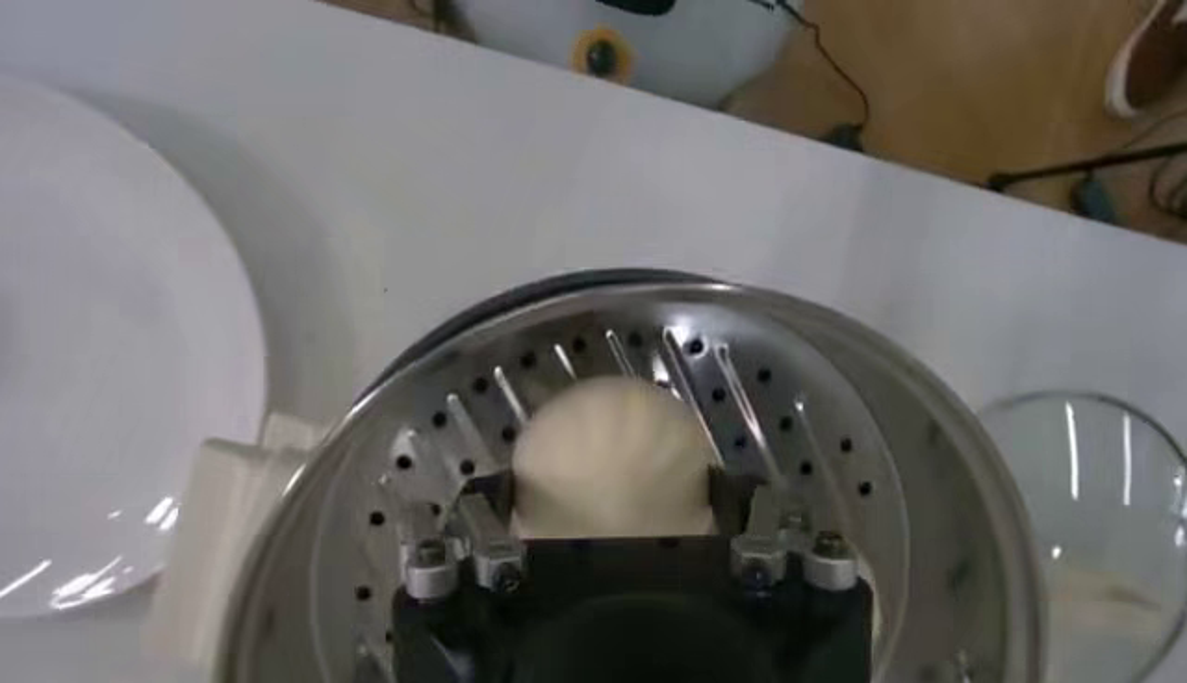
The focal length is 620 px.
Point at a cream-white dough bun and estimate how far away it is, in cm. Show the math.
Position in the image: (612, 455)
Endpoints: (512, 456), (713, 456)
Size in pixels = 713 - 512 = 201 px
Real size ~ 7.4 cm
Distance = focal length * real size / size in pixels = 620 * 7.4 / 201 = 22.8 cm
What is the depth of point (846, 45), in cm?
122.0
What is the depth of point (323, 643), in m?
0.255
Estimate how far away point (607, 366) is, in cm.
26.7
